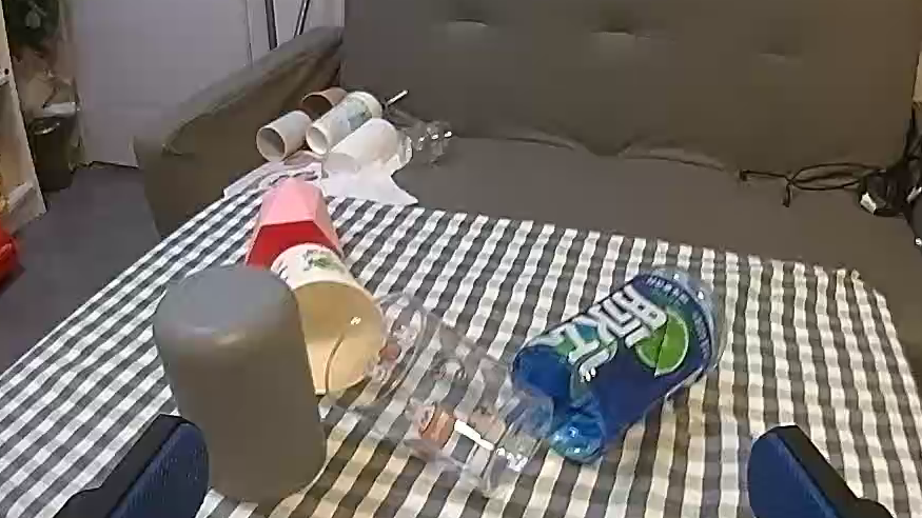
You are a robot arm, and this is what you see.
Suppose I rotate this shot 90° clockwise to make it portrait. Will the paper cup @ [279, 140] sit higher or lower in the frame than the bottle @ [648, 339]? higher
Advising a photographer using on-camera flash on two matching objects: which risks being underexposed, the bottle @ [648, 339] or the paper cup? the paper cup
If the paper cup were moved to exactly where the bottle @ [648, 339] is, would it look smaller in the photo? no
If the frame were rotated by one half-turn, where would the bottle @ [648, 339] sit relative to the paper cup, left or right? left
